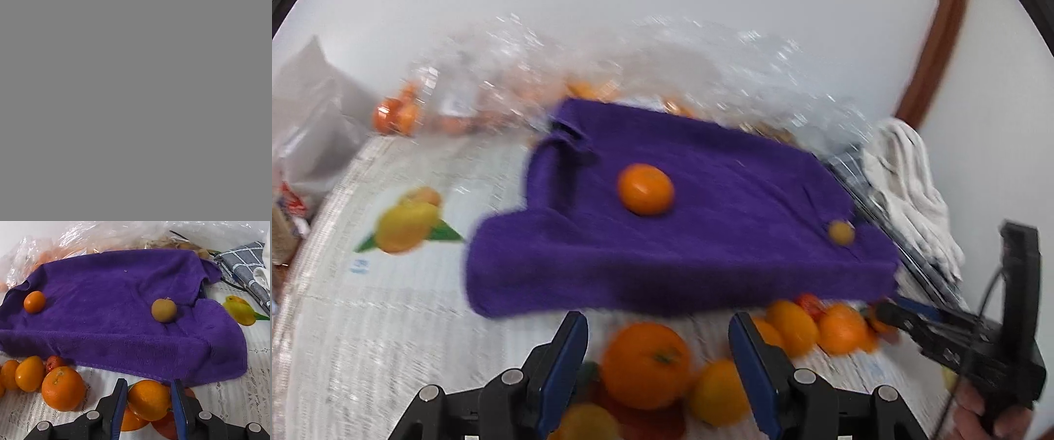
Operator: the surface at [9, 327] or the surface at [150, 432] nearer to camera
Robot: surface at [150, 432]
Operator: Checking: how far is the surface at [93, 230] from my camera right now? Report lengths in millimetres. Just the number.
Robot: 326
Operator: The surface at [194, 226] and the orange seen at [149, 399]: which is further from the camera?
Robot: surface at [194, 226]
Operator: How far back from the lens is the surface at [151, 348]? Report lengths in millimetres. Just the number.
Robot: 131
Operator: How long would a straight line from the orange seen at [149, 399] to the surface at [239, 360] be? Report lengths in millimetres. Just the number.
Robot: 96
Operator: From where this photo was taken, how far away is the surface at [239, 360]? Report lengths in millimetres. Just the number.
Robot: 132
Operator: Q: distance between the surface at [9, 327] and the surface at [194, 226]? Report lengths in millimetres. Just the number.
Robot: 358
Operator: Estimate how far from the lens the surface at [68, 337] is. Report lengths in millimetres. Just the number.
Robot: 148
